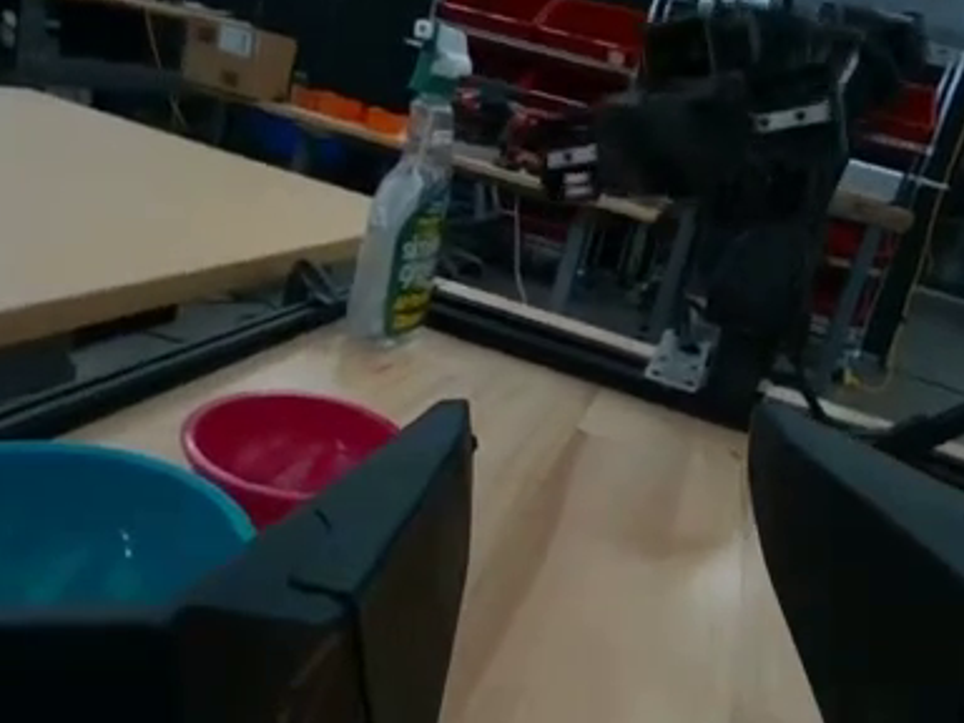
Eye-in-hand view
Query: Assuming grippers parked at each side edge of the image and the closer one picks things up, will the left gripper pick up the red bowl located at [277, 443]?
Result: Yes.
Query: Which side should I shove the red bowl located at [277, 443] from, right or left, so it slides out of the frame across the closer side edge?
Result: Right.
